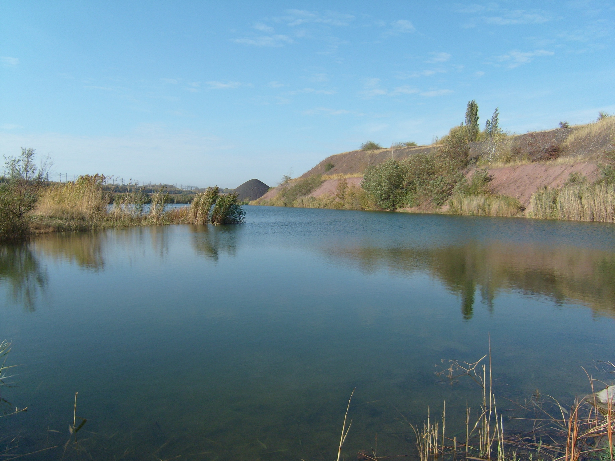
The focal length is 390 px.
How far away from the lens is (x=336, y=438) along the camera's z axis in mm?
2473

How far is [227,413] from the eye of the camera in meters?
2.73

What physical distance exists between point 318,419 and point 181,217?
60.5 feet

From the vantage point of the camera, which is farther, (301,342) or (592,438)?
(301,342)

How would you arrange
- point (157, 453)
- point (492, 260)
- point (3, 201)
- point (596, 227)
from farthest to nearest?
point (596, 227) → point (3, 201) → point (492, 260) → point (157, 453)

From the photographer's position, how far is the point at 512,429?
256 cm

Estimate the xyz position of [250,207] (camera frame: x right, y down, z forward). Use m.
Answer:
(-6.80, -2.70, 46.16)

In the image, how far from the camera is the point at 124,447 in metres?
2.40

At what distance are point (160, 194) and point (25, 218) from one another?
7.03 metres

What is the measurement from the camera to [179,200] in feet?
145

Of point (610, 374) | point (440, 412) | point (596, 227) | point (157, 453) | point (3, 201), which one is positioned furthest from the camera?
point (596, 227)

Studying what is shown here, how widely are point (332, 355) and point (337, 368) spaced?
0.84 ft

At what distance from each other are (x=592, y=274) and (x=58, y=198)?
57.0 feet

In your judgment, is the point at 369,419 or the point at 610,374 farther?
the point at 610,374

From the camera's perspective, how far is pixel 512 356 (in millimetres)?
3658

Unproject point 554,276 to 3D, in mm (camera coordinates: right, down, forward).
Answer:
(4559, 845, 7133)

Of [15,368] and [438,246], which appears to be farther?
[438,246]

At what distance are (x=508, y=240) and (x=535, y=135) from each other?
2282 cm

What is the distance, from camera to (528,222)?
728 inches

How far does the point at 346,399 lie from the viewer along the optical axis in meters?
2.91

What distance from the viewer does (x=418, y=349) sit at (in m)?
3.82

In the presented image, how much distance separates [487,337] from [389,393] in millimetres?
1754

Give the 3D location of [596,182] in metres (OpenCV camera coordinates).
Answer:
(14.76, -2.45, 19.73)
